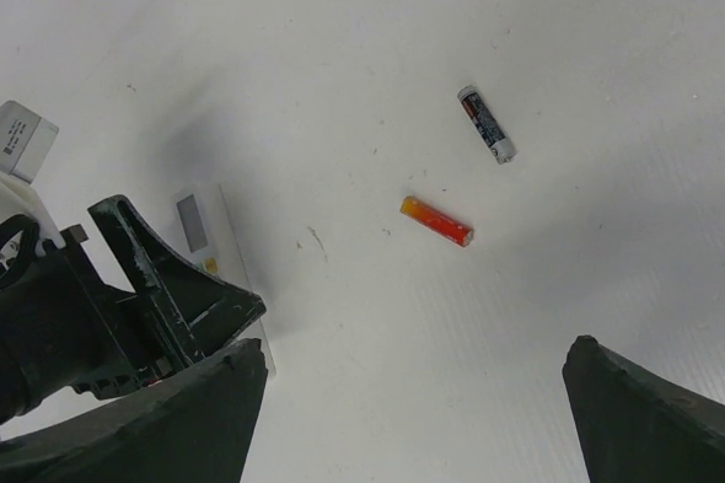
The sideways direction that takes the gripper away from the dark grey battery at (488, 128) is left.
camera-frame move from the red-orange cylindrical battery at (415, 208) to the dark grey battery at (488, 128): 37 millimetres to the right, 36 millimetres up and 29 millimetres back
